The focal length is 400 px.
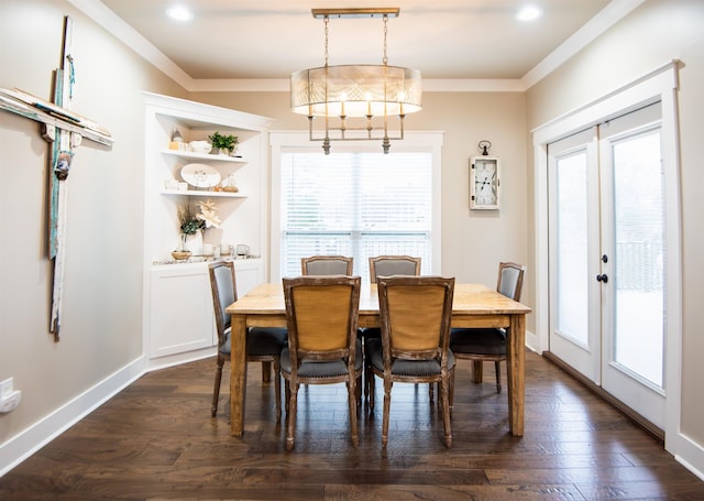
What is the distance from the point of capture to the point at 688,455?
2.06m

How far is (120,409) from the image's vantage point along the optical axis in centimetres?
272

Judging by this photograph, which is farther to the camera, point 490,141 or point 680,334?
point 490,141

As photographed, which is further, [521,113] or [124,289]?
[521,113]

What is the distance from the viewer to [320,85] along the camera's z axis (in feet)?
7.80

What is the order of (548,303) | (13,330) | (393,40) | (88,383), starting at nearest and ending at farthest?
(13,330), (88,383), (393,40), (548,303)

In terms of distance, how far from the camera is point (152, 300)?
3402 mm

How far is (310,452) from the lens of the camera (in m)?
2.19

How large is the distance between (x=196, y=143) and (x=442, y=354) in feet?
9.76

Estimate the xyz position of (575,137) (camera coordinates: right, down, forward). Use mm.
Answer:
(1845, -934, 3318)

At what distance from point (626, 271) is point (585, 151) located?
1.02 m

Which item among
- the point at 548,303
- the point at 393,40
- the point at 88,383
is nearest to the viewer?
the point at 88,383

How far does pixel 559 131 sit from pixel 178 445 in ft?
12.0

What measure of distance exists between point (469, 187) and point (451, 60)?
1.24 meters

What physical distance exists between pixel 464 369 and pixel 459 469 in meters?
1.54

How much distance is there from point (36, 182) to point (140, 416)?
155 cm

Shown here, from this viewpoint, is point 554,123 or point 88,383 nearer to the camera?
point 88,383

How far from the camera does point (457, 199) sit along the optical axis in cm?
420

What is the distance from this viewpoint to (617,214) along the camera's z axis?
112 inches

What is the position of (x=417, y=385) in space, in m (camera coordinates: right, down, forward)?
(0.50, 1.04, 3.10)

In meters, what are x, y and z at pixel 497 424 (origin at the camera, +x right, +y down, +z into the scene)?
(0.90, 1.07, 2.49)

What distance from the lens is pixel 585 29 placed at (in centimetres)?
300

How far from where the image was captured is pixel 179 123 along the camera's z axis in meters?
3.90
